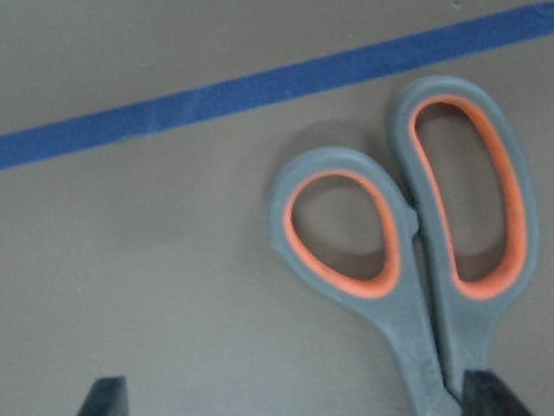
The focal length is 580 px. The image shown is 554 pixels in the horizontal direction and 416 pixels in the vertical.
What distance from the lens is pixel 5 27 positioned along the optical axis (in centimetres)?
16.3

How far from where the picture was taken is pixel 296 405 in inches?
7.77

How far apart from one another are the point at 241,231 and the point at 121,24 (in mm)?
71

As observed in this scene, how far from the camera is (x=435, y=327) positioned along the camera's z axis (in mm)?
187

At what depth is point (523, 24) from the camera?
0.176 meters

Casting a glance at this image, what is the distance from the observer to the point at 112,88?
0.170 metres

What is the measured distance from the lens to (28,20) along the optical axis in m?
0.163

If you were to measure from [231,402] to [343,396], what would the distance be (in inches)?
1.46

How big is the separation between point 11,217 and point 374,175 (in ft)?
0.362

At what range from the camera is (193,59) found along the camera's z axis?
0.170 meters

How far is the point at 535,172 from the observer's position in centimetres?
18.6

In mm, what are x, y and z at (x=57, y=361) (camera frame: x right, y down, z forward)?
(-70, 49, 187)

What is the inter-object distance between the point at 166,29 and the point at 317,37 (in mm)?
44

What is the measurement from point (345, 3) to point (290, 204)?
0.203 feet

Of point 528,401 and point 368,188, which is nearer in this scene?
point 368,188

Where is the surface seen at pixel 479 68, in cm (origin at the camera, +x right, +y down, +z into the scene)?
(6.1, -4.2, 17.8)

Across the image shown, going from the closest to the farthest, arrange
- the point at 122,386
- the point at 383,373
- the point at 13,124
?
the point at 122,386
the point at 13,124
the point at 383,373

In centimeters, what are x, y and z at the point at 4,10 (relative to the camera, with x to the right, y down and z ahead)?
(-7.8, -5.7, 16.2)

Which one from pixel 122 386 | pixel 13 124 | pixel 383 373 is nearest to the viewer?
pixel 122 386

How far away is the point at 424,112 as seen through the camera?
0.178 metres

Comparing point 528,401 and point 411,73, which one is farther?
point 528,401

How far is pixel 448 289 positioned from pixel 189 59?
0.340ft
